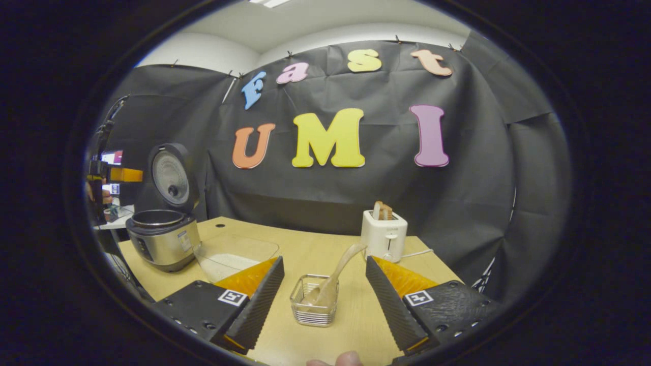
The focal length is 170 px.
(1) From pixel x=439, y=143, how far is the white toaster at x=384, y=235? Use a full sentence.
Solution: The estimated distance from the white toaster at x=384, y=235 to pixel x=439, y=143 is 480 mm.
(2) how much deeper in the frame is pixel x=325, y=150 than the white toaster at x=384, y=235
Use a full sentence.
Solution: The front-to-back separation from the white toaster at x=384, y=235 back to pixel x=325, y=150 is 272 mm.
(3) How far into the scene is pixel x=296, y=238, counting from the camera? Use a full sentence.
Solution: Pixel x=296, y=238 sits 727 mm from the camera.
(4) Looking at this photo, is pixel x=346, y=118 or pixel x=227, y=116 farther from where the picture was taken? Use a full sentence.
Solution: Of the pair pixel x=346, y=118 and pixel x=227, y=116, the one farther out is pixel x=227, y=116.
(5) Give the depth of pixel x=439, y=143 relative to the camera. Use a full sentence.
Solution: The depth at pixel x=439, y=143 is 526 mm.
